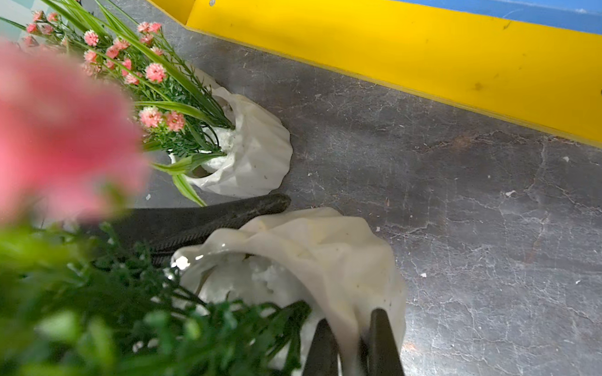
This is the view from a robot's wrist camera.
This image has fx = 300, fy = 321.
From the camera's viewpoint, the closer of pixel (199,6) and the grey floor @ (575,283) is the grey floor @ (575,283).
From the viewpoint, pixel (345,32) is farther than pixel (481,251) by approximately 7 cm.
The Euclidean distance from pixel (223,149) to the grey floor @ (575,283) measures 29 cm.
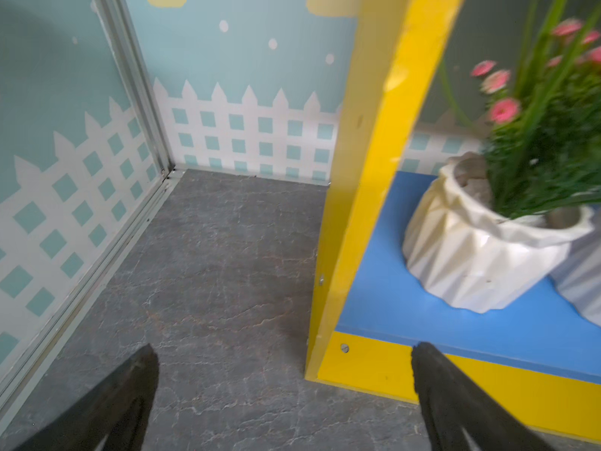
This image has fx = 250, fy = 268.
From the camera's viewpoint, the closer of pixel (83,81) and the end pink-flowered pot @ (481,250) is the end pink-flowered pot @ (481,250).
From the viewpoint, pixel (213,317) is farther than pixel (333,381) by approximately 4 cm.
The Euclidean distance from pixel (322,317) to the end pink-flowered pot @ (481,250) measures 11 cm.
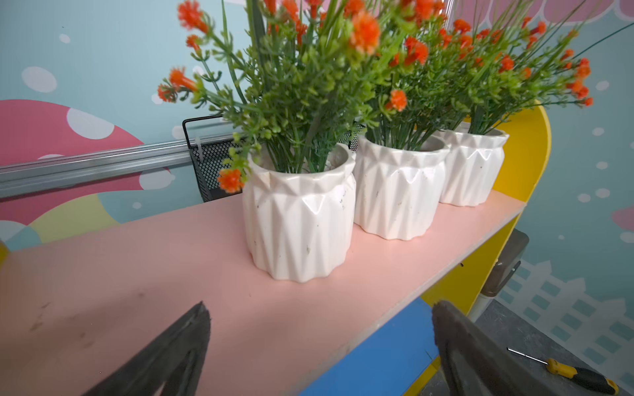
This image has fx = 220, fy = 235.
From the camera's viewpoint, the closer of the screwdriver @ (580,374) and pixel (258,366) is pixel (258,366).
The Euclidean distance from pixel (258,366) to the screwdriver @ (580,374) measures 72 cm.
